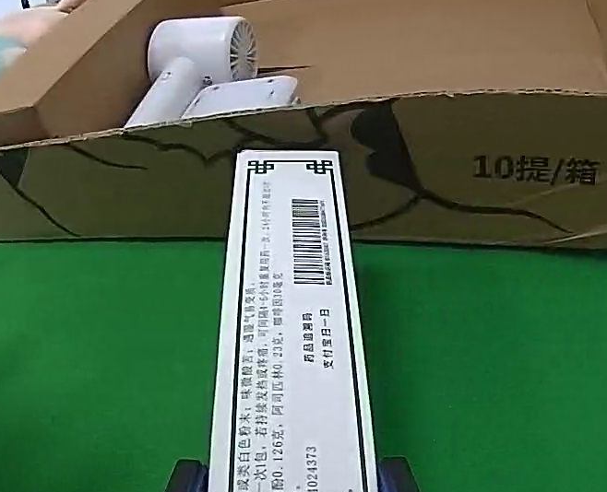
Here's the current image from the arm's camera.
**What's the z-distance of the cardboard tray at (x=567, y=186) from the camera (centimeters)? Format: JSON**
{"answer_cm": 20.6}

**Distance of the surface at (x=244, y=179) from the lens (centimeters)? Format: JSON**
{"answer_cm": 19.3}

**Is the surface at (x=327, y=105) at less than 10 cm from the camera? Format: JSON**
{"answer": false}

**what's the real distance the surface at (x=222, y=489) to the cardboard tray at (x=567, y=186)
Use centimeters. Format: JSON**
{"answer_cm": 17.1}

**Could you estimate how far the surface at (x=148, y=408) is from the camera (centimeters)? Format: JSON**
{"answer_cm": 21.6}

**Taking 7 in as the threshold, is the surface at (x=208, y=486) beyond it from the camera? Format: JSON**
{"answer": false}

